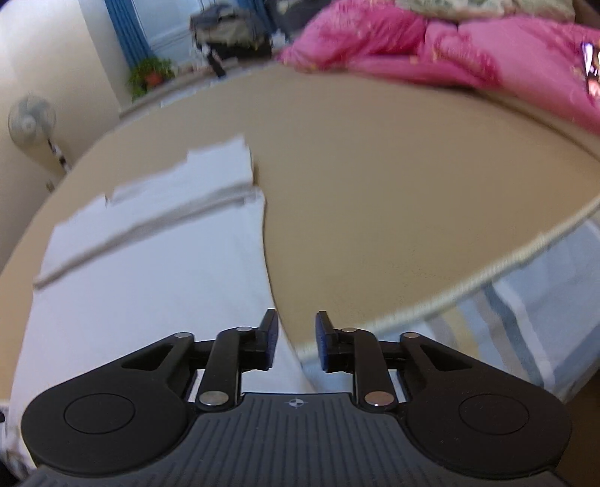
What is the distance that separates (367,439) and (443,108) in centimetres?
68.2

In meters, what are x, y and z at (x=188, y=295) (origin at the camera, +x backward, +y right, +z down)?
(-0.283, -0.121, 0.046)

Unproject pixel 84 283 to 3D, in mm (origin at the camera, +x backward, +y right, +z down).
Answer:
(-339, -333, 48)

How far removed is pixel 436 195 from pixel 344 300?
7.43 inches

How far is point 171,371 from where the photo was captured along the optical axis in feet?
0.218

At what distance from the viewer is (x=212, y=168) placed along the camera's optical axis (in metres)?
0.448

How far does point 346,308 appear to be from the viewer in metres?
0.242

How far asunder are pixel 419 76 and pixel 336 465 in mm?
889

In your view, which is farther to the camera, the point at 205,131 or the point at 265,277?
the point at 205,131

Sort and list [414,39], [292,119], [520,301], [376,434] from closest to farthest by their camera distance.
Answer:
[376,434] < [520,301] < [292,119] < [414,39]

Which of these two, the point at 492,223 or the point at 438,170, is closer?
the point at 492,223

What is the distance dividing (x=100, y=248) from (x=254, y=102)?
64.7 centimetres

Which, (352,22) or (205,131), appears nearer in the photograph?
(205,131)

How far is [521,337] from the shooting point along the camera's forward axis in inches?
7.01

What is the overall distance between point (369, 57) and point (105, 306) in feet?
3.313

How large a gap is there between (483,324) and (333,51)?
1.035 m

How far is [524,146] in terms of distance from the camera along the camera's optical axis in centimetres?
36.9

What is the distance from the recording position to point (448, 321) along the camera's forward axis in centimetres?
21.0

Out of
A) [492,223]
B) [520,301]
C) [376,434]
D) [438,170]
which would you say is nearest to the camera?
[376,434]

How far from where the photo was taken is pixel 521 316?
0.189 m

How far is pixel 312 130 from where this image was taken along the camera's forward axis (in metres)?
0.525

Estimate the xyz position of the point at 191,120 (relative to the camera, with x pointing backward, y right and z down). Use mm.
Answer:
(-826, -366, -443)

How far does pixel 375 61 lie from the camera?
29.71 inches
